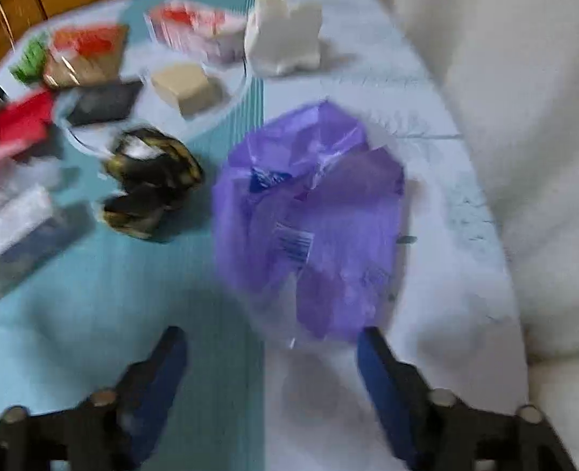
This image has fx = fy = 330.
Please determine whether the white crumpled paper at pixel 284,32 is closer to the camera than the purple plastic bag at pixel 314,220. no
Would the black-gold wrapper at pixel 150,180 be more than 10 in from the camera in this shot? no
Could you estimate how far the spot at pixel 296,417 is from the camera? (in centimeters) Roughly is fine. 17
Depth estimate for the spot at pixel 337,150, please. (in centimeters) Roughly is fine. 15
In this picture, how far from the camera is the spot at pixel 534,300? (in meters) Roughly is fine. 0.21
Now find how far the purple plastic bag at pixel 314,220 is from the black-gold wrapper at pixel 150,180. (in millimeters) 96
